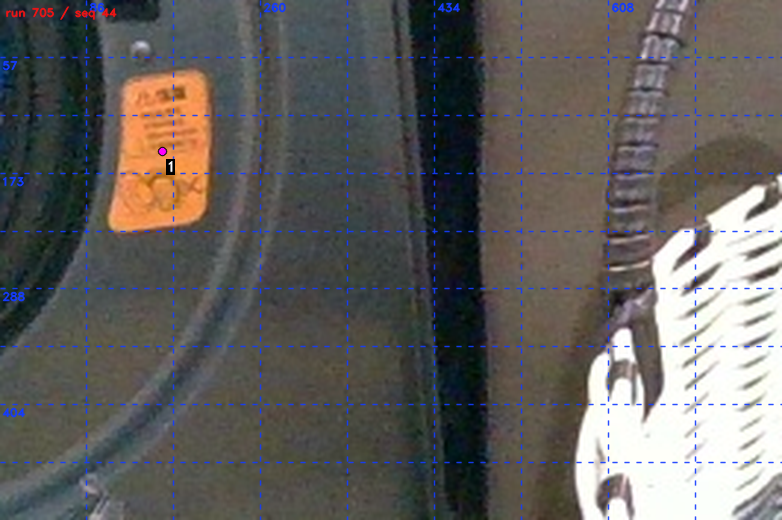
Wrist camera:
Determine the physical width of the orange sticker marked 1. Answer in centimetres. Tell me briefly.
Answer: 3.3 cm wide.
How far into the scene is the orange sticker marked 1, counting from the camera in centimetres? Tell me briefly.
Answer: Depth: 41.7 cm.
